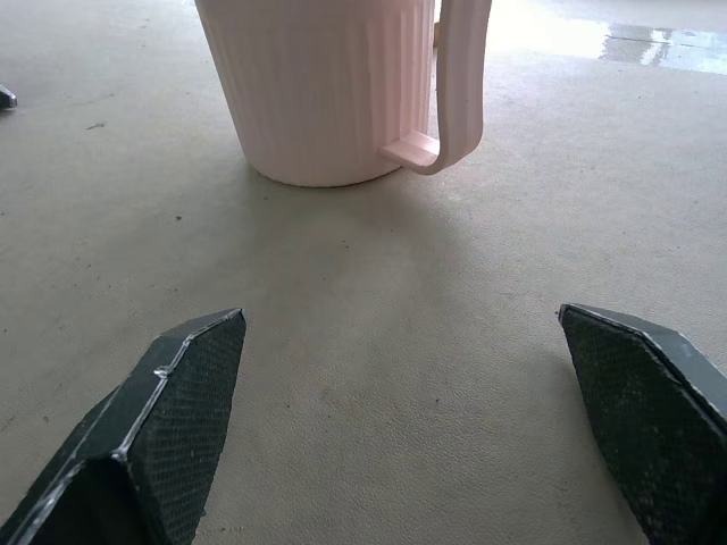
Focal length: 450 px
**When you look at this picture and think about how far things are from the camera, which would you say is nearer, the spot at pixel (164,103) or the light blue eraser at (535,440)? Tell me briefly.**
I can't tell, because I don't see any light blue eraser.

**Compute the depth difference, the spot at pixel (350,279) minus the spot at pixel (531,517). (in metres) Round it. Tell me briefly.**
About 0.05 m further away.

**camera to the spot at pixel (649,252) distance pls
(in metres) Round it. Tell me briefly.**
0.12 m, roughly.

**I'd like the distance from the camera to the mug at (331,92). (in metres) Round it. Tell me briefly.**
0.13 m.

